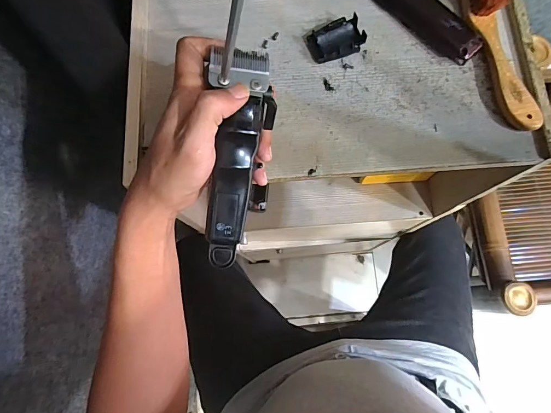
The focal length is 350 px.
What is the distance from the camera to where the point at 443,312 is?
59.7 centimetres

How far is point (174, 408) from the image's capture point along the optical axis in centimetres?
35.5

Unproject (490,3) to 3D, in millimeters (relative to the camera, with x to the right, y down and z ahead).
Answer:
(200, -189, 315)

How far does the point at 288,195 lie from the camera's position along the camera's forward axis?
0.60 meters

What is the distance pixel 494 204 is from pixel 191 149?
0.73 m

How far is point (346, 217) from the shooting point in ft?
1.96

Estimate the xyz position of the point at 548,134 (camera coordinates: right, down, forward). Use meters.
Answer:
(0.253, -0.066, 0.311)

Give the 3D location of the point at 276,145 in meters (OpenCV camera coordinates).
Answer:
(0.001, -0.058, 0.339)

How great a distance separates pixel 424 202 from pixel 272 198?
0.857 ft

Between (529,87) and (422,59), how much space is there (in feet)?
0.34

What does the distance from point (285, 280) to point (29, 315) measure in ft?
2.61

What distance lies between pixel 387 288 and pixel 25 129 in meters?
0.62

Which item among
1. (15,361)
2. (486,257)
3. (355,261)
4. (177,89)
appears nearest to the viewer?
(177,89)

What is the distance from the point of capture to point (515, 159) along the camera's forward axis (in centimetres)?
31.6

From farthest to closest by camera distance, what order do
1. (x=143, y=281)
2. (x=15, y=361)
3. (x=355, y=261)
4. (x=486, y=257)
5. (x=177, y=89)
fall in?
(x=355, y=261)
(x=486, y=257)
(x=15, y=361)
(x=143, y=281)
(x=177, y=89)

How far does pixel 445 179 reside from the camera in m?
0.57

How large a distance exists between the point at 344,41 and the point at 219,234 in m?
0.22

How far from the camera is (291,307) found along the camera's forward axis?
3.862 feet

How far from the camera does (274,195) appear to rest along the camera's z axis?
1.984 feet

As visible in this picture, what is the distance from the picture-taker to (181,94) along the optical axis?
266mm

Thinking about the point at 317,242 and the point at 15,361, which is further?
the point at 317,242

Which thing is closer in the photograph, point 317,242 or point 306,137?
point 306,137

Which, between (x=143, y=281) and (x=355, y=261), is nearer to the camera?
(x=143, y=281)
